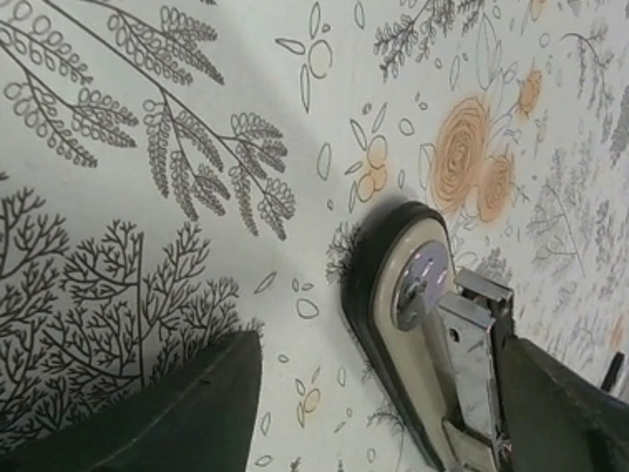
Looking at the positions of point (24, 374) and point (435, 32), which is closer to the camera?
point (24, 374)

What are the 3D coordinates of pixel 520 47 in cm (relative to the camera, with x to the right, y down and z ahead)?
(7.3, -6.6, 22.6)

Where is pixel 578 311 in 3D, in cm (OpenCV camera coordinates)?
(18.9, 5.4, 44.6)

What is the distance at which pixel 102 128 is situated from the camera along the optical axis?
0.108 metres

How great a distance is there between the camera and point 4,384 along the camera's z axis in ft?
0.352

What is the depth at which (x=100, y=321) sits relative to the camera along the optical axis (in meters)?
0.119

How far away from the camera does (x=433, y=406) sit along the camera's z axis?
0.780ft

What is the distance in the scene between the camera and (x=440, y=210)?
21.5 cm

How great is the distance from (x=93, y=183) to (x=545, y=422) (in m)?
0.082

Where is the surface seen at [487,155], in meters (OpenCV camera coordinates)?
(0.062, -0.029, 0.231)

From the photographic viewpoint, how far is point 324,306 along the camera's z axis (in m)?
0.176

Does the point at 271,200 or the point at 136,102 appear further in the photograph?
the point at 271,200

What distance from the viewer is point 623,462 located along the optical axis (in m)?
0.072

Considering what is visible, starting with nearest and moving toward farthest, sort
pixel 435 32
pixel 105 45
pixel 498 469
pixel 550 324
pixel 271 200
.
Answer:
pixel 105 45 < pixel 271 200 < pixel 435 32 < pixel 498 469 < pixel 550 324

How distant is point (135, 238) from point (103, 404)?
3.3cm

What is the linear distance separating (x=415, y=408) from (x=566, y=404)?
0.137 metres

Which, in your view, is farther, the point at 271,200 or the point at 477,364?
the point at 477,364

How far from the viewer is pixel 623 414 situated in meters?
0.090

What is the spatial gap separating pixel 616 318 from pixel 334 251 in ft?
1.690

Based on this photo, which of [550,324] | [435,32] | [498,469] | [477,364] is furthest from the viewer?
[550,324]

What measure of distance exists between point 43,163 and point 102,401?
0.155ft

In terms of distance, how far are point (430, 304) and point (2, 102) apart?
0.137m

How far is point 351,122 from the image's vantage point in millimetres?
160
